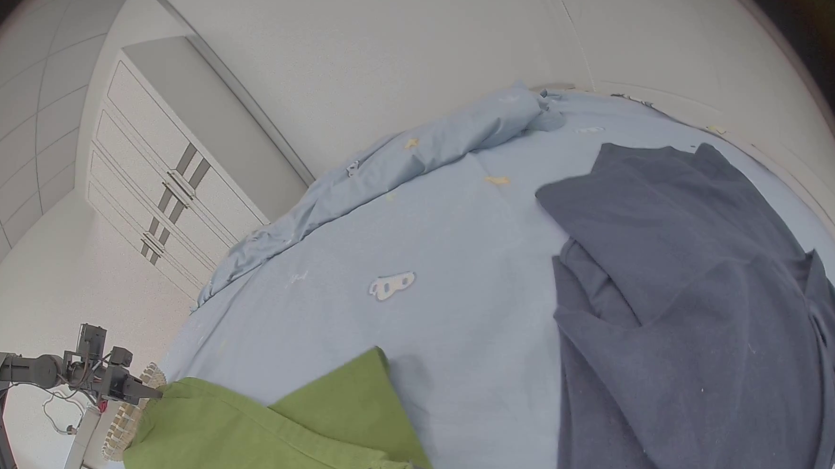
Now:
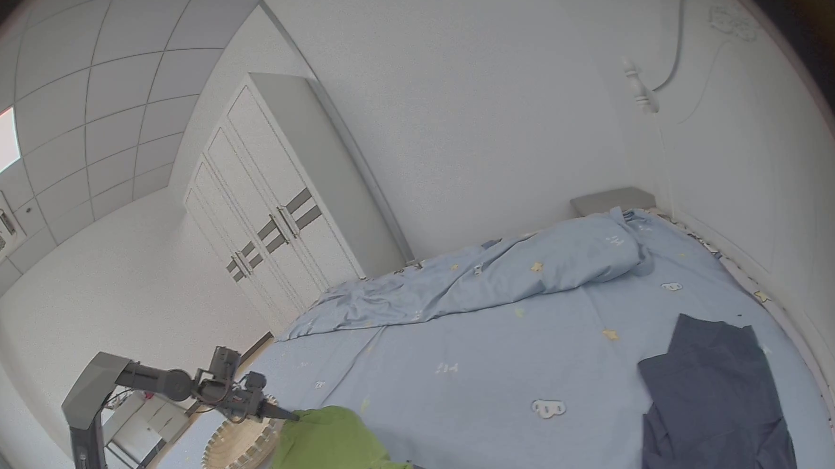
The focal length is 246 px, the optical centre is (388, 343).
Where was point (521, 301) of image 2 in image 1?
[398, 187]
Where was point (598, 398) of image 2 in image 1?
[469, 252]
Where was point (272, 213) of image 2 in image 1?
[165, 180]
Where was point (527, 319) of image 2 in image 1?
[397, 199]
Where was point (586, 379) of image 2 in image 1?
[454, 235]
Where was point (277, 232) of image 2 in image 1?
[175, 199]
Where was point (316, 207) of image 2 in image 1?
[203, 160]
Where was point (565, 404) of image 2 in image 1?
[414, 274]
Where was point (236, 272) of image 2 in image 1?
[151, 254]
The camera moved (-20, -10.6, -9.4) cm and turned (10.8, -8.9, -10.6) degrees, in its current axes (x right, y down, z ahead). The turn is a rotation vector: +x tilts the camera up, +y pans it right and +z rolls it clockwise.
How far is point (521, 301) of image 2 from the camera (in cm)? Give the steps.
Match in image 1: (398, 187)
Lens distortion: too large to triangulate
Depth by eye ≈ 57.9 cm
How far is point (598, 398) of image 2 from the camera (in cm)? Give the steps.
Match in image 1: (469, 252)
Lens distortion: too large to triangulate
Depth by eye ≈ 29.0 cm
